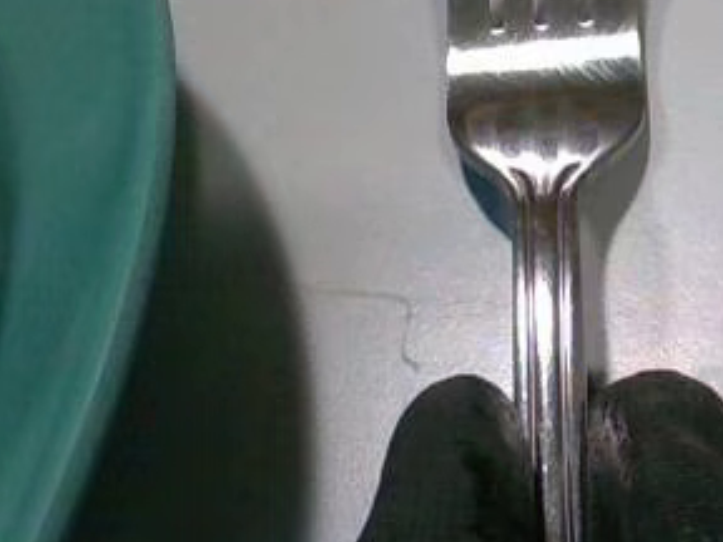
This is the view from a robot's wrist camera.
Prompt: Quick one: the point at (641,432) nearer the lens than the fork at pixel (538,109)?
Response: Yes.

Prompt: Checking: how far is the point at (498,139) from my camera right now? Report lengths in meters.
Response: About 0.108m.

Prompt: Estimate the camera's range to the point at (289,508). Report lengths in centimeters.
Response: About 10.3cm.

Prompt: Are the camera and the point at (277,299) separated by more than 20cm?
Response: No.

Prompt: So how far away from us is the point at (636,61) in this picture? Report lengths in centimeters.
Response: About 10.7cm.

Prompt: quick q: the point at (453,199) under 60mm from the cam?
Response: No.

